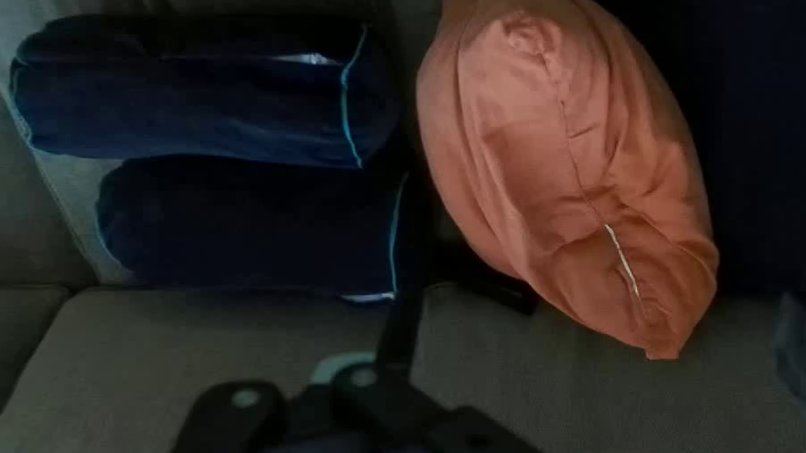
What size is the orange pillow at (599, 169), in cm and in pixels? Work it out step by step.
Actual size ~ 32.5 cm
Edge pixels: (425, 58), (712, 242)
Size in the image = sqrt((712 - 425)**2 + (242 - 58)**2) = 341 px
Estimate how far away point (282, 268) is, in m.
0.784
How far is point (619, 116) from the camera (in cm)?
56.2
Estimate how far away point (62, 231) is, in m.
1.017
